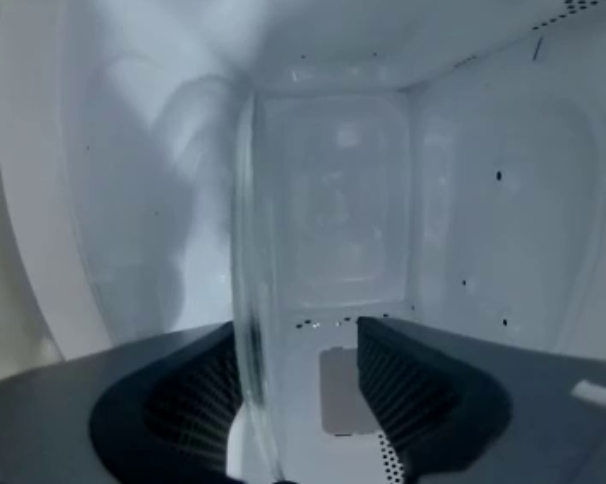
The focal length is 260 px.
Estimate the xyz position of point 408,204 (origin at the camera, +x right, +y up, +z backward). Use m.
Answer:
(0.128, 0.044, -0.296)

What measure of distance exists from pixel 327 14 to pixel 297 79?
0.12 m

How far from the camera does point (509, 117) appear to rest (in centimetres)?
11.8

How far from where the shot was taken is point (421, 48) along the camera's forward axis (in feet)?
0.45

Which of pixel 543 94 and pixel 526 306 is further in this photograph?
pixel 526 306

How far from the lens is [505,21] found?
0.236 ft

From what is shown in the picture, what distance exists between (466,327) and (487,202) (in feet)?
0.39

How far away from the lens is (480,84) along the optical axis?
0.13 meters

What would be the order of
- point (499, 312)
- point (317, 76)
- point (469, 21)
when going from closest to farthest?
1. point (469, 21)
2. point (499, 312)
3. point (317, 76)

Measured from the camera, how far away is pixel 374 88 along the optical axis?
233 millimetres

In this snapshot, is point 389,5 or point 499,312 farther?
point 499,312

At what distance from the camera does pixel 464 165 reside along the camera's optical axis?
0.19 metres

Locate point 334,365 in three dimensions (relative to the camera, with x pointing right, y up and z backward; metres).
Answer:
(0.032, -0.130, -0.263)

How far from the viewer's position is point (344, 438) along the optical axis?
196mm

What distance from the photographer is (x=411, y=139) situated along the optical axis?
0.26 m

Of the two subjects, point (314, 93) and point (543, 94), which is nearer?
point (543, 94)

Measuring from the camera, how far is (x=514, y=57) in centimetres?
9.3

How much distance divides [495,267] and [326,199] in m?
0.19

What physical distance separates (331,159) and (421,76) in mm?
133

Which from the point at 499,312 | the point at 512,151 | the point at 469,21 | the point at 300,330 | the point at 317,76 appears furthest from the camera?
the point at 300,330

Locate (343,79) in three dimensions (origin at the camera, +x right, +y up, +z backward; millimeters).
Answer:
(39, 157, -218)

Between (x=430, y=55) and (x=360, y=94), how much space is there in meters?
0.11

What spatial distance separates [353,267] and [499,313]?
186mm
